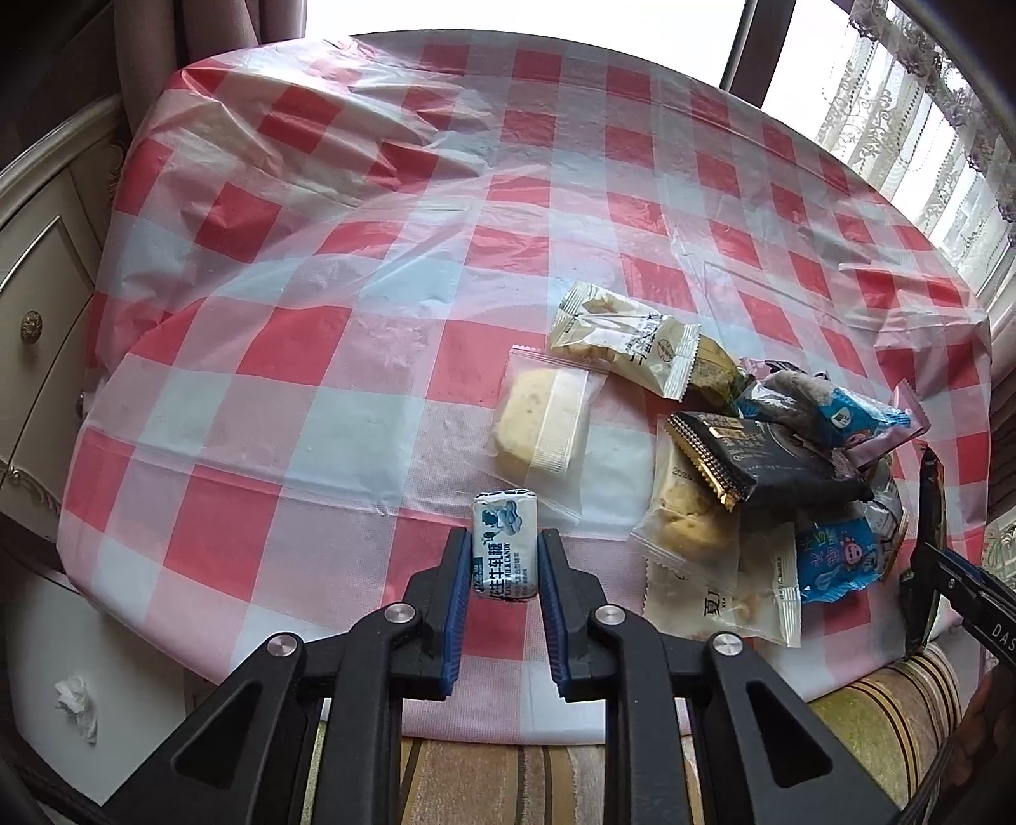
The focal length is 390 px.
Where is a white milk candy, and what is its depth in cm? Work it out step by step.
Location: (505, 546)
Edge pixels: (504, 490), (504, 600)
Size in the image = 600 - 490 = 110 px
True size: about 3.4 cm
Depth = focal length * true size / size in the image = 390 * 3.4 / 110 = 12.1 cm
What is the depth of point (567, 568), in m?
0.094
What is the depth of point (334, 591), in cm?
13.6
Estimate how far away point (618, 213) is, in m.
0.305
